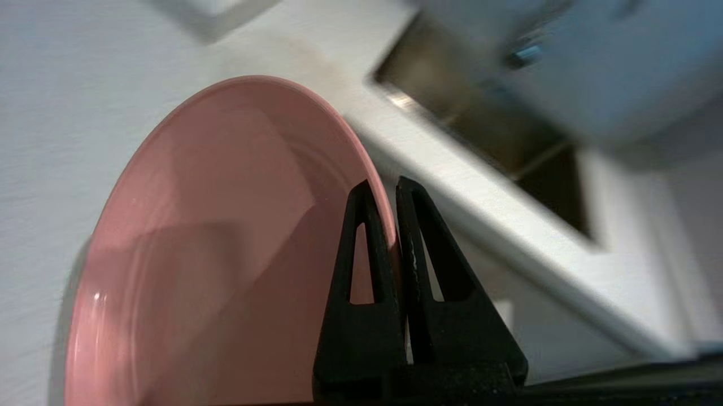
<question>For this image, determine the depth of the pink plate at column 214, row 236.</question>
<answer>0.194 m.</answer>
<question>Pixel column 103, row 241 to pixel column 114, row 348, how far?</question>
<answer>0.056 m.</answer>
<question>In this image, is pixel column 121, row 349 over 0.4 m away from the camera?</question>
<answer>No.</answer>
<question>How far apart, point to point, are pixel column 121, row 349 and the pink plate at column 214, row 236?</question>
<answer>0.075 m.</answer>
<question>How far apart are pixel column 172, row 354 and pixel column 223, row 317 in real space, point to point?</question>
<answer>0.035 m.</answer>
<question>I want to know how far pixel column 223, row 317 is from the camera.</question>
<answer>0.186 m.</answer>
<question>What's the distance to pixel column 132, row 217 from the camera position?</question>
<answer>0.200 m.</answer>
